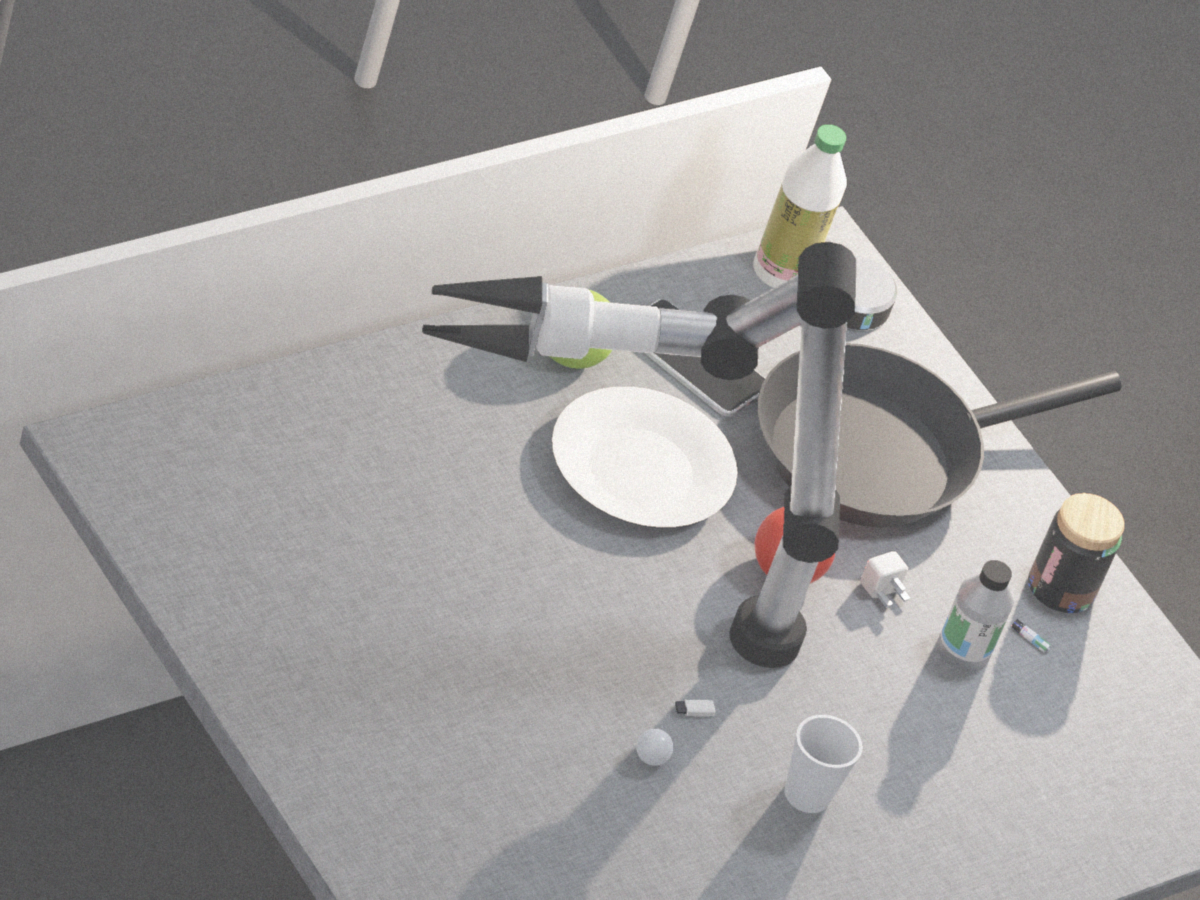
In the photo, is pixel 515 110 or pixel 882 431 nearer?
pixel 882 431

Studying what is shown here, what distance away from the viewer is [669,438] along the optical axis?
17.993 ft

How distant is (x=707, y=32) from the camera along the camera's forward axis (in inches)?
274.38

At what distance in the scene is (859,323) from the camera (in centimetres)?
565.4

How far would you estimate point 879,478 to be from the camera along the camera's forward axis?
5.52 m

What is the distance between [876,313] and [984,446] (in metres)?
0.19

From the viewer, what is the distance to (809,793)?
203.20 inches

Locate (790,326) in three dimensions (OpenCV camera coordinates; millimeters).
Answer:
(177, -115, 5005)

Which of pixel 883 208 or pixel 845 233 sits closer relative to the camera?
pixel 845 233

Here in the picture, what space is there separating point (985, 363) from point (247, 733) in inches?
71.34

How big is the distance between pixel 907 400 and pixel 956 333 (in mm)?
1105

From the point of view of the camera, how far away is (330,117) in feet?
21.94

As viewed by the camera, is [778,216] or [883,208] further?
[883,208]

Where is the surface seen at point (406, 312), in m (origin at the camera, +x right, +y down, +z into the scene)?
(-0.203, -0.145, 5.670)

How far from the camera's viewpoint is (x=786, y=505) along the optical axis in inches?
204.70

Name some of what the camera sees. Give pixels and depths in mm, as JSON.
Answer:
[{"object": "bottle", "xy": [977, 618], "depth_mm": 5311}, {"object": "plate", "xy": [644, 456], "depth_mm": 5459}]

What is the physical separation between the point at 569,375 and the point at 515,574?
0.29 metres

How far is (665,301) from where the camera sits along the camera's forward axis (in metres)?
5.62
